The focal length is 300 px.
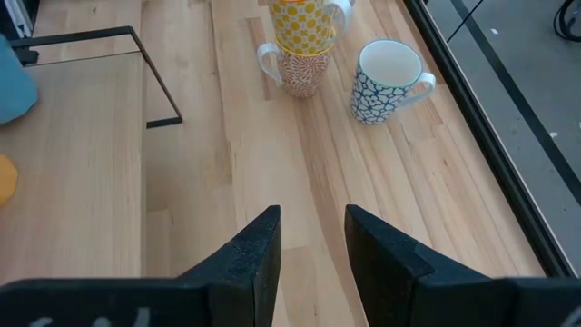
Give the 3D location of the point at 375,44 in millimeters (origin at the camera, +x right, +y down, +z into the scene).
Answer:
(120, -169, 409)

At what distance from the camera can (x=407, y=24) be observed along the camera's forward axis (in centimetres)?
58.0

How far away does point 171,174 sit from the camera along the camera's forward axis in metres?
0.437

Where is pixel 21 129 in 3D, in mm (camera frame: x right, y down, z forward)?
(-270, -38, 296)

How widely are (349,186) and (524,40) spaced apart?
208.4 centimetres

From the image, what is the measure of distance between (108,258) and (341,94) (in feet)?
1.339

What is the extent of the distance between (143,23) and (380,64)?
456 mm

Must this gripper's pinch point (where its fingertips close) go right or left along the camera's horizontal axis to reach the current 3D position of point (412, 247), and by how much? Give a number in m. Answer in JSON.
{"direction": "right", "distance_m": 0.020}

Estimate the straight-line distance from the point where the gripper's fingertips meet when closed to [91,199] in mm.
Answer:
245

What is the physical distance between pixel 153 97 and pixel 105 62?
0.162 metres

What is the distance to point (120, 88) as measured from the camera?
1.044 feet

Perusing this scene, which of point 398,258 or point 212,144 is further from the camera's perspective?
point 212,144

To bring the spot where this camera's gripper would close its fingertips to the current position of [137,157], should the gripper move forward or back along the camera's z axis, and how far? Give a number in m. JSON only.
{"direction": "forward", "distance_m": 0.175}

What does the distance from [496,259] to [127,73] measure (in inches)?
20.40

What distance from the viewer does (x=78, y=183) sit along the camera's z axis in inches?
10.69

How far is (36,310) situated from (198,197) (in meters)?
0.400

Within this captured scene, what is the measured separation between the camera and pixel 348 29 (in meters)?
0.571

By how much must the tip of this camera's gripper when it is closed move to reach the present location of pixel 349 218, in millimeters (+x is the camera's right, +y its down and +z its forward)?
(10, -1, -9)

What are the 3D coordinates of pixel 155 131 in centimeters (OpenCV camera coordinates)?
(-21.1, -5.7, 46.8)

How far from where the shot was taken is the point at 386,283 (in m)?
0.073

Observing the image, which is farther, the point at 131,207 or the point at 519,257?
the point at 519,257

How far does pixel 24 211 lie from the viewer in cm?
25.9

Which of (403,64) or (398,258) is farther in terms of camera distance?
(403,64)

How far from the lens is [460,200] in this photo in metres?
0.431

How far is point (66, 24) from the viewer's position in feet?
1.837

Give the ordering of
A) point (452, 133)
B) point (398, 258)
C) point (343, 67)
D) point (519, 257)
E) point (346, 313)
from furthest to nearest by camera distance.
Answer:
point (343, 67), point (452, 133), point (519, 257), point (346, 313), point (398, 258)

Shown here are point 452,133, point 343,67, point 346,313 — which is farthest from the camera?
point 343,67
